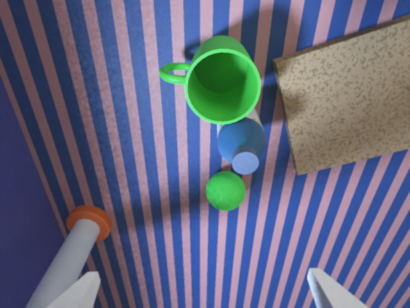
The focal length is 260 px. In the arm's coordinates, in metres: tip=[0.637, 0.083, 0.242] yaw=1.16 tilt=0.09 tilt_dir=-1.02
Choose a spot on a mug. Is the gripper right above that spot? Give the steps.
Mug: at (218, 80)
Spot straight below the gripper: (211, 83)
Offset right in the picture ≈ 0.010 m
Offset up in the picture ≈ 0.003 m
Picture right, in the arm's axes = (cos(yaw), sin(yaw)) = (cos(1.16), sin(1.16)) = (0.399, 0.917)
Picture up, in the arm's axes = (-sin(yaw), cos(yaw)) = (-0.917, 0.399)
Move = offset right × picture right + offset up × picture up = 0.010 × (0.399, 0.917) + 0.003 × (-0.917, 0.399) = (0.001, 0.010) m
Goal = tip + move = (0.637, 0.083) + (0.001, 0.010) = (0.638, 0.093) m
Length of the move = √(0.001² + 0.010²) = 0.010 m
Lined up (within 0.02 m)? 0.010 < 0.02, so yes
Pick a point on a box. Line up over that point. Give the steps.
Box: at (347, 97)
Spot straight below the gripper: (211, 83)
Offset right in the picture ≈ 0.196 m
Offset up in the picture ≈ -0.014 m
Picture right, in the arm's axes = (cos(yaw), sin(yaw)) = (cos(1.16), sin(1.16)) = (0.399, 0.917)
Picture up, in the arm's axes = (-sin(yaw), cos(yaw)) = (-0.917, 0.399)
Move = offset right × picture right + offset up × picture up = 0.196 × (0.399, 0.917) + (-0.014) × (-0.917, 0.399) = (0.091, 0.174) m
Goal = tip + move = (0.637, 0.083) + (0.091, 0.174) = (0.728, 0.257) m
Length of the move = √(0.091² + 0.174²) = 0.196 m
Lined up already (within 0.02 m)? 0.196 ≥ 0.02, so no
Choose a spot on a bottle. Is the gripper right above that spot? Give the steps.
Bottle: at (242, 142)
Spot straight below the gripper: (211, 83)
Offset right in the picture ≈ 0.037 m
Offset up in the picture ≈ -0.035 m
Picture right, in the arm's axes = (cos(yaw), sin(yaw)) = (cos(1.16), sin(1.16)) = (0.399, 0.917)
Picture up, in the arm's axes = (-sin(yaw), cos(yaw)) = (-0.917, 0.399)
Move = offset right × picture right + offset up × picture up = 0.037 × (0.399, 0.917) + (-0.035) × (-0.917, 0.399) = (0.047, 0.020) m
Goal = tip + move = (0.637, 0.083) + (0.047, 0.020) = (0.684, 0.103) m
Length of the move = √(0.047² + 0.020²) = 0.051 m
Lined up (within 0.02 m)? 0.051 ≥ 0.02, so no
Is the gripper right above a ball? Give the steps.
Ball: at (225, 190)
Spot straight below the gripper: (211, 83)
Offset right in the picture ≈ 0.024 m
Offset up in the picture ≈ -0.161 m
Picture right, in the arm's axes = (cos(yaw), sin(yaw)) = (cos(1.16), sin(1.16)) = (0.399, 0.917)
Picture up, in the arm's axes = (-sin(yaw), cos(yaw)) = (-0.917, 0.399)
Move = offset right × picture right + offset up × picture up = 0.024 × (0.399, 0.917) + (-0.161) × (-0.917, 0.399) = (0.157, -0.042) m
Goal = tip + move = (0.637, 0.083) + (0.157, -0.042) = (0.794, 0.041) m
Length of the move = √(0.157² + (-0.042)²) = 0.163 m
Lined up (within 0.02 m)? 0.163 ≥ 0.02, so no
